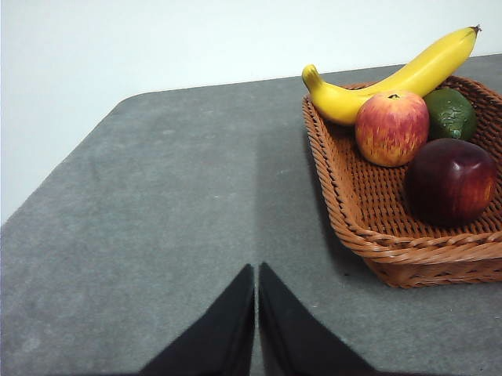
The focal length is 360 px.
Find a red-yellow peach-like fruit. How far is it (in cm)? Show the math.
Pixel: (391, 128)
Edges: (392, 91), (392, 166)
Size in pixels = 166 − 91 = 75 px
Actual size ≈ 7.3 cm
Depth = focal length × actual size / size in pixels = 360 × 7.3 / 75 = 35.0 cm
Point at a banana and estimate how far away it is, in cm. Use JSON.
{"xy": [394, 77], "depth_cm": 39.6}
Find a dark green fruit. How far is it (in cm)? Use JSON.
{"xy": [449, 113], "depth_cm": 35.3}
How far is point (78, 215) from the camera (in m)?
0.372
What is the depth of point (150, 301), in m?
0.266
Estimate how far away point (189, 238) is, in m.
0.323
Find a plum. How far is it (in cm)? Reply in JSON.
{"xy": [449, 180], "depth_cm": 25.6}
